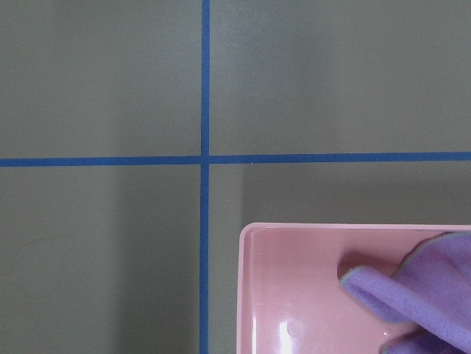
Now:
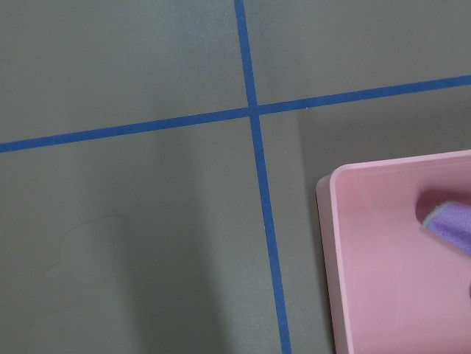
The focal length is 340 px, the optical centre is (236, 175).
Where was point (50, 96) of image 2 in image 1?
[30, 123]
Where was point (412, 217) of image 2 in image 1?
[333, 275]
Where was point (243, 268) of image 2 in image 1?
[175, 301]
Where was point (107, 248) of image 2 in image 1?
[56, 265]
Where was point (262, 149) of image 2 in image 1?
[207, 194]
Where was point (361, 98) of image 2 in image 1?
[301, 161]
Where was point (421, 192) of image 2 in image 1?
[345, 253]
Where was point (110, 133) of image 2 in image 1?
[76, 163]
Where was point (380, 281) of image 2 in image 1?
[298, 331]
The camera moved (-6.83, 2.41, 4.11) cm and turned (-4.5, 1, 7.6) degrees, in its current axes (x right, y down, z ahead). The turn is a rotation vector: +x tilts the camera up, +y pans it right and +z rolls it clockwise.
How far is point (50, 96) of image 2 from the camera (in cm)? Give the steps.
Same point in image 1: (30, 123)
Lens distortion: small
With the camera's turn undone = (30, 123) rotated by (4.5, -1, -7.6) degrees = (12, 124)
Parallax in x = 12 - 50 = -38 px
Pixels from centre = 12 - 236 = -224 px
Depth = (focal length × move right - pixels from centre × move ahead) / parallax = (340 × (-6.83) - (-224) × 4.11) / (-38) = (-2322.2 - (-920.64)) / (-38) = -1401.56 / (-38) = 36.9 cm
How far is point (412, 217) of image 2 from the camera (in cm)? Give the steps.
Same point in image 1: (333, 275)
Lens distortion: small
With the camera's turn undone = (333, 275) rotated by (4.5, -1, -7.6) degrees = (335, 233)
Parallax in x = 335 - 412 = -77 px
Pixels from centre = 335 - 236 = 99 px
Depth = (focal length × move right - pixels from centre × move ahead) / parallax = (340 × (-6.83) - 99 × 4.11) / (-77) = (-2322.2 - 406.89) / (-77) = -2729.09 / (-77) = 35.4 cm
